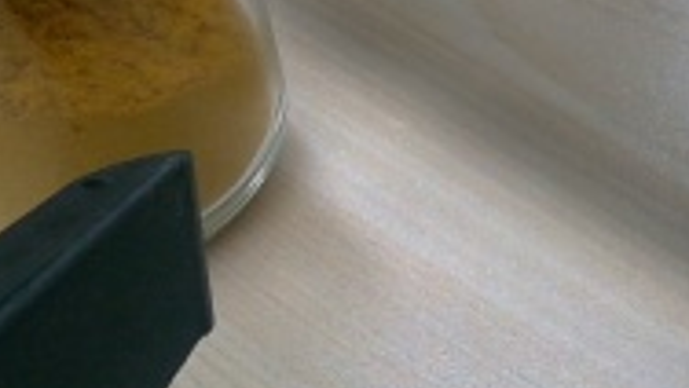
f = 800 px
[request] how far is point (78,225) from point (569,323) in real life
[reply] approx. 11.0 centimetres
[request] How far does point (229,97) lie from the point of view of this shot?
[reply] approx. 15.8 centimetres
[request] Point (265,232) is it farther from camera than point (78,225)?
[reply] yes
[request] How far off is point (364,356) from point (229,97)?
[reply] approx. 5.7 centimetres
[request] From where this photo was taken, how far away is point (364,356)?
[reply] approx. 16.2 centimetres
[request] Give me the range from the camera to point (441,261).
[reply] approx. 17.2 centimetres
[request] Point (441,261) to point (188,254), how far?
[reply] approx. 8.9 centimetres
